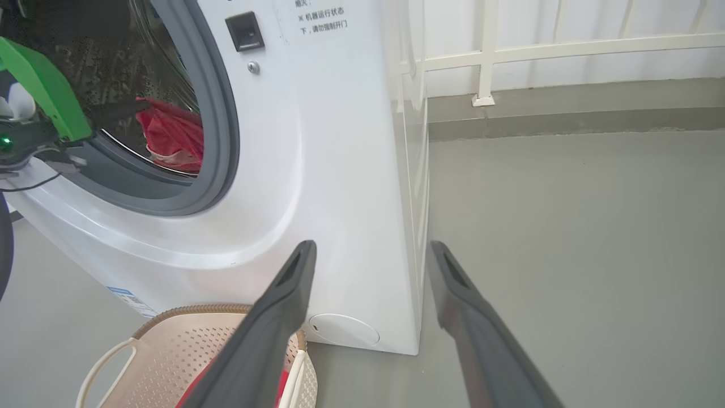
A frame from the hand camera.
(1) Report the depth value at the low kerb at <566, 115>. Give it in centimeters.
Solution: About 75.2 cm.
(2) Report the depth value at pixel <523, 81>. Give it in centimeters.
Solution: About 88.5 cm.
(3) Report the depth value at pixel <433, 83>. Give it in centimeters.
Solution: About 88.4 cm.
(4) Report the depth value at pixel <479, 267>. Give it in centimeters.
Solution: About 50.2 cm.
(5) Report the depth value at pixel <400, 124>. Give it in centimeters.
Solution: About 19.9 cm.
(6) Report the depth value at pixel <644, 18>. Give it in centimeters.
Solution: About 67.5 cm.
